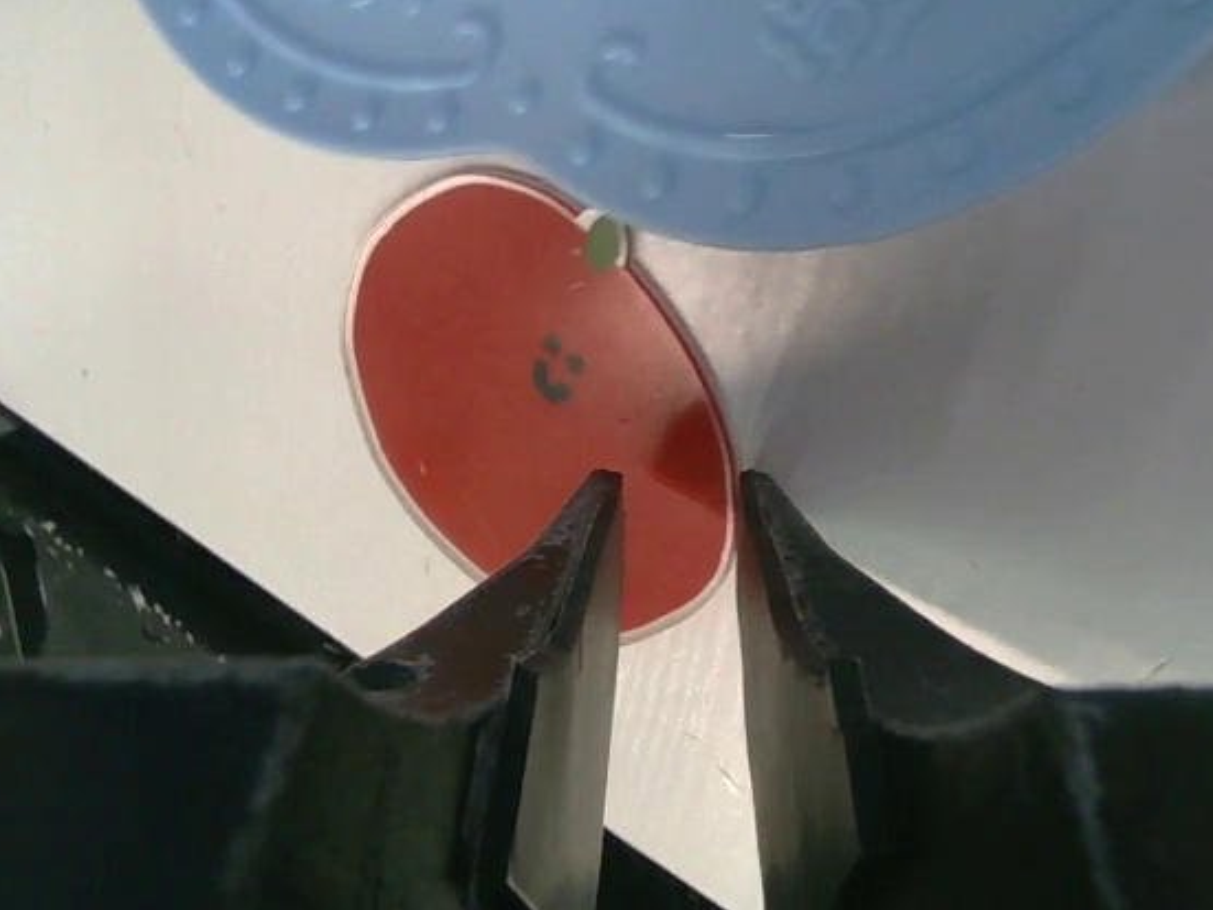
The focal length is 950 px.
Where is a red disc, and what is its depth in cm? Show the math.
Pixel: (531, 377)
Edges: (401, 210), (678, 613)
Size in the image = sqrt((678 - 401)^2 + (613 - 210)^2) = 489 px
True size: about 8.7 cm
Distance = focal length * true size / size in the image = 950 * 8.7 / 489 = 16.9 cm
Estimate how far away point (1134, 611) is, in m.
0.13
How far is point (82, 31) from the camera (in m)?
0.20
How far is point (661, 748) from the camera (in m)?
0.18
